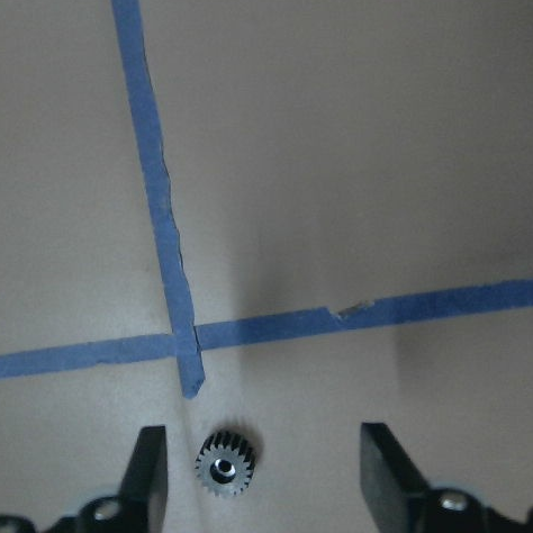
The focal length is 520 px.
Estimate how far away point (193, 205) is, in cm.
19.4
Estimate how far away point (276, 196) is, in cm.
18.9
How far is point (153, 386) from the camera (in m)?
0.206
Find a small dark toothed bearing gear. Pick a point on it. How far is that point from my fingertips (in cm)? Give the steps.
Where the fingertips would meet: pixel (262, 451), depth ≈ 16.0 cm
Small dark toothed bearing gear: pixel (225, 460), depth ≈ 20.0 cm
Ahead = object depth − fingertip depth = 20.0 − 16.0 = 4.0 cm
Right of the fingertips ≈ -1.1 cm
Down from the fingertips ≈ 1.8 cm
Distance = √(ahead² + right² + down²) = √(4.0² + (-1.1)² + 1.8²) = 4.5 cm
